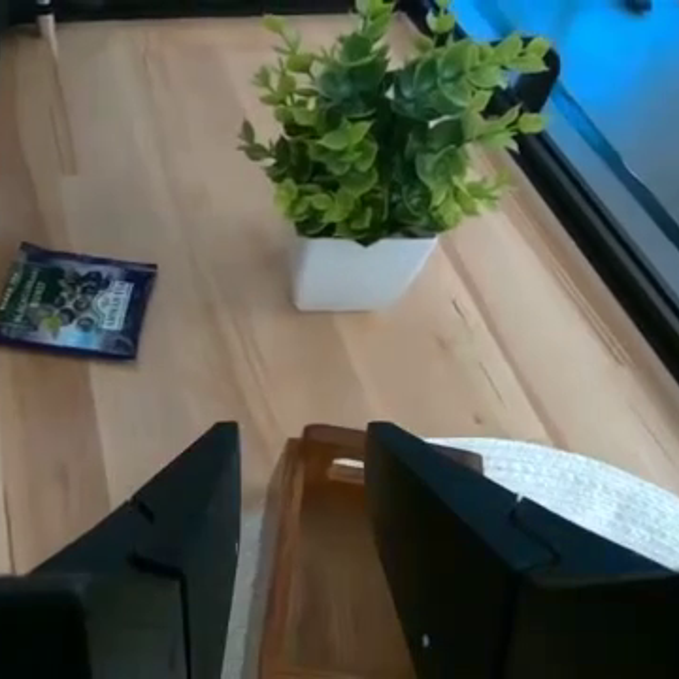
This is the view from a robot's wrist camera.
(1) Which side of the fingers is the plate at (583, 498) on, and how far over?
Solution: Right: 6.0 in
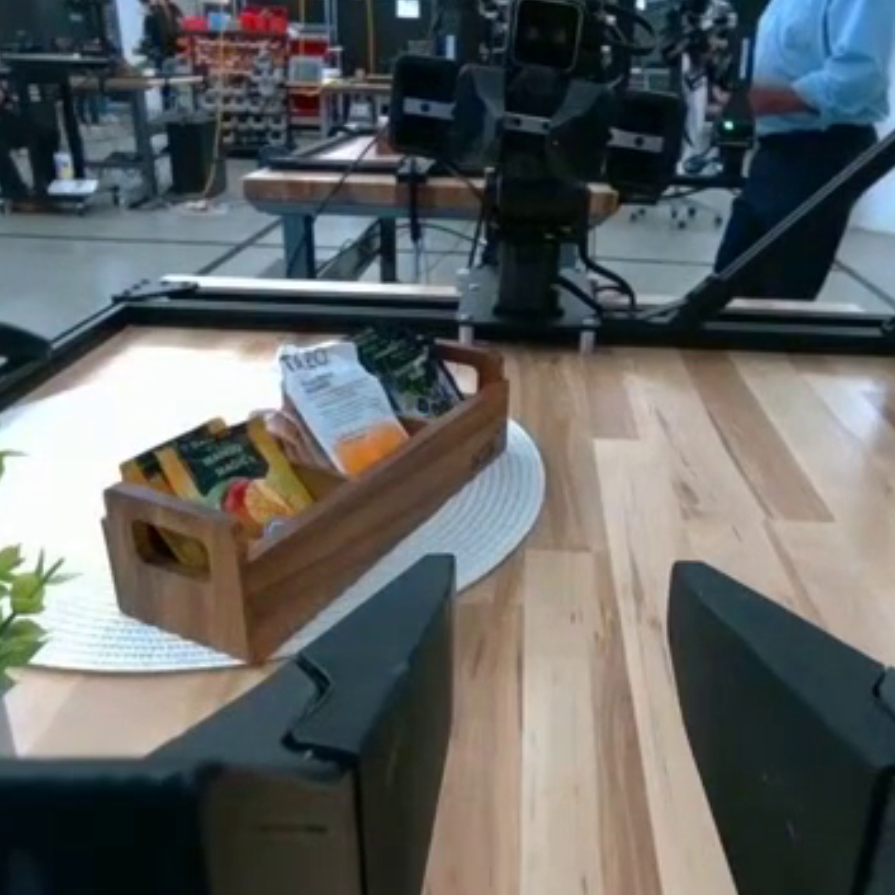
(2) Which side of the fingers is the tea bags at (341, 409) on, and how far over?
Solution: Left: 3.7 in
